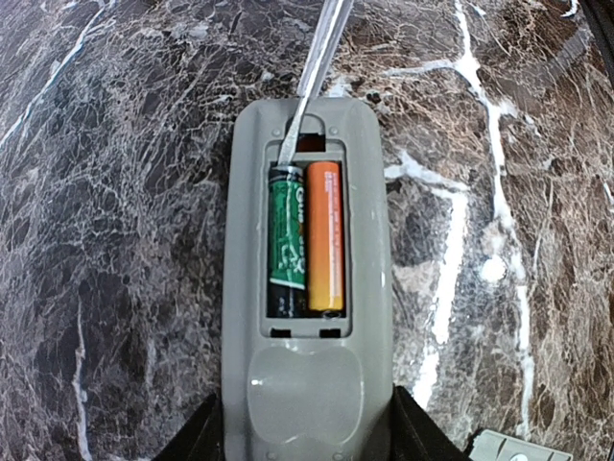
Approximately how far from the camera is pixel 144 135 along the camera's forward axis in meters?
0.12

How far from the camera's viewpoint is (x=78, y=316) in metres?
0.10

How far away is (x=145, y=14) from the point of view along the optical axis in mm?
148

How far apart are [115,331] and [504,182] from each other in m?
0.16

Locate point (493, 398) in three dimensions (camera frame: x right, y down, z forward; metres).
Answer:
(0.069, 0.059, 0.093)

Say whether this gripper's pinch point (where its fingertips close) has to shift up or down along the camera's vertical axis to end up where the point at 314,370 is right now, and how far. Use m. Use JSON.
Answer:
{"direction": "up", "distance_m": 0.019}

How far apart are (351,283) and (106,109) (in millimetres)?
134

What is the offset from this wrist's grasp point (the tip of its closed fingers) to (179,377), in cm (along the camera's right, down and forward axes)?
(-4.3, -0.5, 0.7)

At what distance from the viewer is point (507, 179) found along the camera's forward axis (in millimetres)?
114

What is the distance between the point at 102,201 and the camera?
11.7cm

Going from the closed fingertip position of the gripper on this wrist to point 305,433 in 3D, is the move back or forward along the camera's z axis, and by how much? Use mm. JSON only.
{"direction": "back", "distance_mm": 18}

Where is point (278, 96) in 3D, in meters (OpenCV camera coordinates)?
(-0.008, -0.055, 0.126)

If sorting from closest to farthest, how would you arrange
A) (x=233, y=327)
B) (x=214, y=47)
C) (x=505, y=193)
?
(x=233, y=327) → (x=505, y=193) → (x=214, y=47)

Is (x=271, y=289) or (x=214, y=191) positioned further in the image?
(x=214, y=191)

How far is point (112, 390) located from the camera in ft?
0.32

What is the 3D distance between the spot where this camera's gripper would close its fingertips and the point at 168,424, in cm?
4.9

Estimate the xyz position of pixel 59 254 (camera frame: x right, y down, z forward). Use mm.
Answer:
(-100, 10, 112)

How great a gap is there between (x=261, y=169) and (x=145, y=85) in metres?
0.09

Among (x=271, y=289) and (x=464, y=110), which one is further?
(x=464, y=110)

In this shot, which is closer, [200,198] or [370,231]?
[370,231]

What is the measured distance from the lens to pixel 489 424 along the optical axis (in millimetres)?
90

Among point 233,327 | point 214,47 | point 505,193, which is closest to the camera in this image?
point 233,327

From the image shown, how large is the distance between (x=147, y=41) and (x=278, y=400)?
0.17 meters

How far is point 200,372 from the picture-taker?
0.10 m

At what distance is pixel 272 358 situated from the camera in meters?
0.08

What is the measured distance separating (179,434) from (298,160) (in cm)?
8.2

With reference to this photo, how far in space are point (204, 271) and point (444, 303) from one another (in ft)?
0.27
